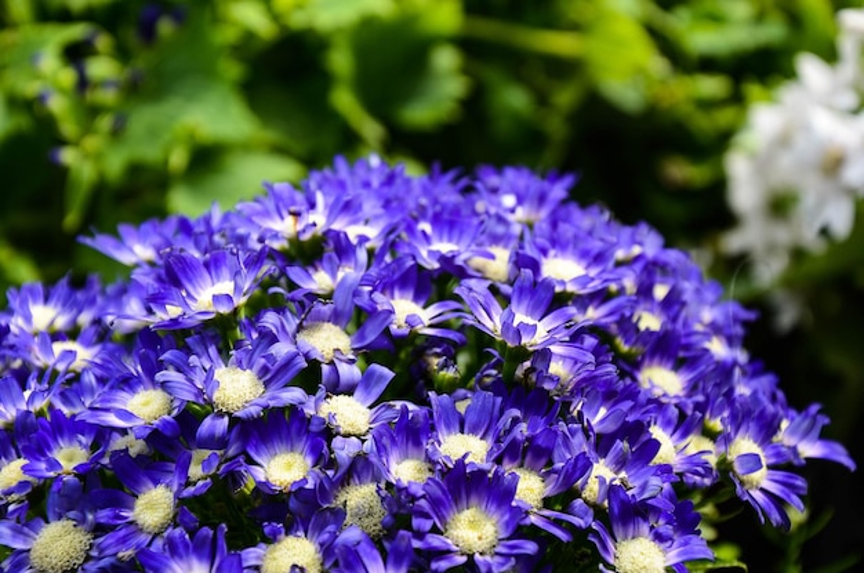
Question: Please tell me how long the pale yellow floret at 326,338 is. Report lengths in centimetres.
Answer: I'd say 1.1 cm.

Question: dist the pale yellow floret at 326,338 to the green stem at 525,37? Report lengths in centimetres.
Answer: Looks like 35.5 cm.

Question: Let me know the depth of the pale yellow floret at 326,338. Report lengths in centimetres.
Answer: The depth is 29.9 cm.

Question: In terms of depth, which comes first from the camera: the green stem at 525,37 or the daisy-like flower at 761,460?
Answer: It looks like the daisy-like flower is nearer.

